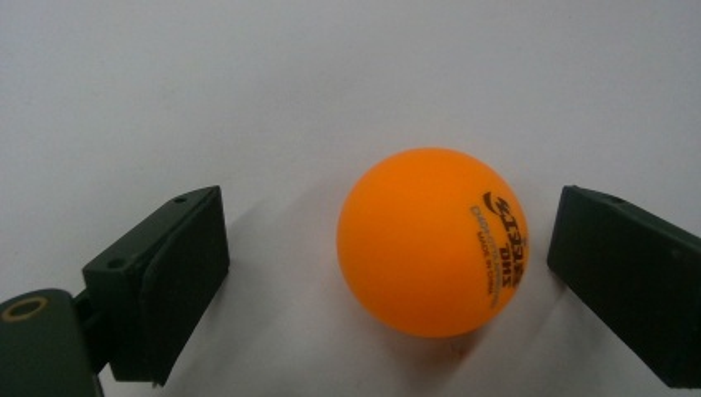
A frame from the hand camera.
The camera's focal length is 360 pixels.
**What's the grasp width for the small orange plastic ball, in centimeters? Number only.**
3.6

